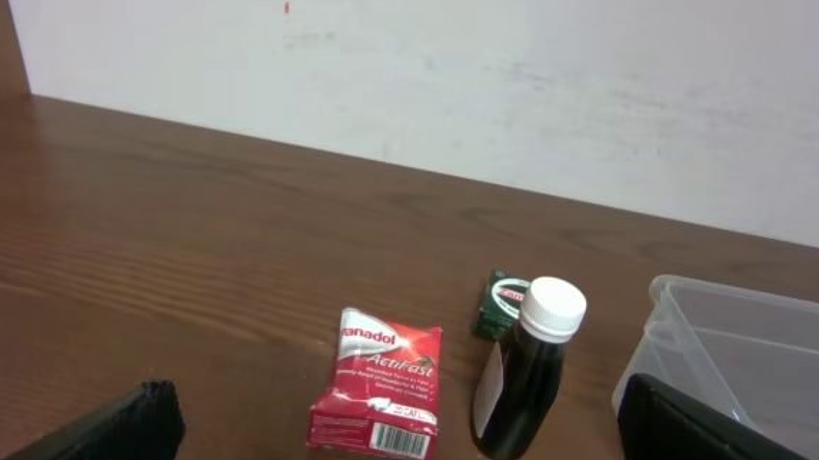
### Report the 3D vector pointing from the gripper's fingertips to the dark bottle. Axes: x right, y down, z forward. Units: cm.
(6.9, 3.9, 14.5)

